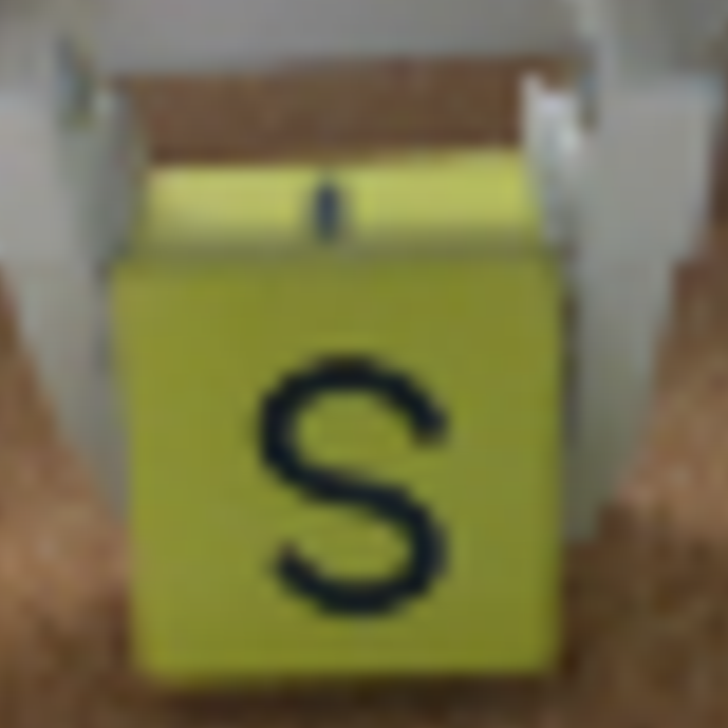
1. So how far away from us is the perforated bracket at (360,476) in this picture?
I can't find the perforated bracket in this picture.
2. the yellow block at (364,476) further than 30 centimeters from cam
Return a boolean.
False
